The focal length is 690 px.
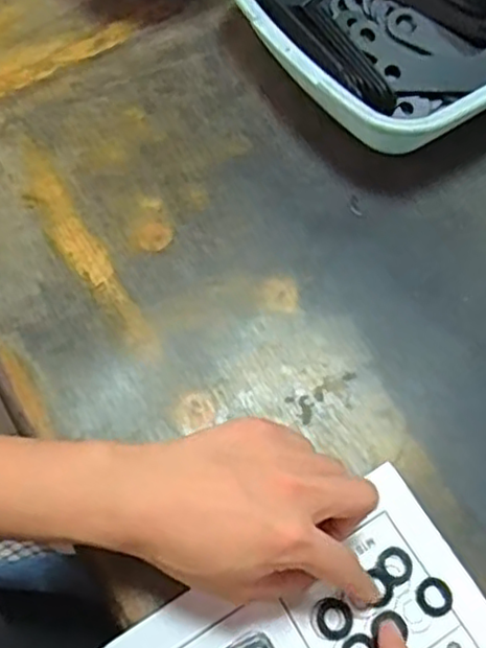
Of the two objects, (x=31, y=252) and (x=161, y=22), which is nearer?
(x=31, y=252)

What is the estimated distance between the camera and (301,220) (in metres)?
0.502

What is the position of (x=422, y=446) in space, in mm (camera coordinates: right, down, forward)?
(108, 73, 435)

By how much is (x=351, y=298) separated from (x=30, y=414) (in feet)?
0.737

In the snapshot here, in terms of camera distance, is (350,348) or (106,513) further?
(350,348)

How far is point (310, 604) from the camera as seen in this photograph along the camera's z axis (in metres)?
0.392

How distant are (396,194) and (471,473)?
205 millimetres

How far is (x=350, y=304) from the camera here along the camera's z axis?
478 mm

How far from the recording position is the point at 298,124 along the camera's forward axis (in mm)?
536

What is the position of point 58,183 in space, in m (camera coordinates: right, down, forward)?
(-0.140, -0.107, 0.507)

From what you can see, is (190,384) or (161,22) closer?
(190,384)

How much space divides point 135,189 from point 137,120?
65 mm

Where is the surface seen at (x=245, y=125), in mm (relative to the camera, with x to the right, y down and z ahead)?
(1, -157, 536)

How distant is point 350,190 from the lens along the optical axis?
0.514 meters

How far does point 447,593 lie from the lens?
15.72 inches

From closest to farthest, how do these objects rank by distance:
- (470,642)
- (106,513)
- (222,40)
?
(106,513)
(470,642)
(222,40)

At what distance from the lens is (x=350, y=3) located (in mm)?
548

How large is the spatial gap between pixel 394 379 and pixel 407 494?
0.237 ft

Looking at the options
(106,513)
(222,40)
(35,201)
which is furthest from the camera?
(222,40)

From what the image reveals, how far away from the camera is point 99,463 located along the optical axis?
352 millimetres

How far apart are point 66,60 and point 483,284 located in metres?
0.375

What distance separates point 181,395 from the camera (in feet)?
1.457

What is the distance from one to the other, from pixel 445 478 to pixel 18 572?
12.08 inches
